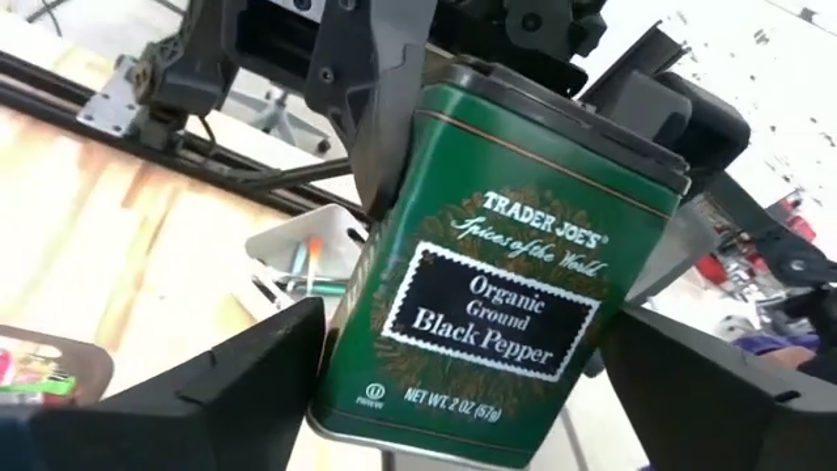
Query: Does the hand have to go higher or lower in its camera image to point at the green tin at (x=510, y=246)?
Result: up
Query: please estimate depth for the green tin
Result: 8.6 centimeters
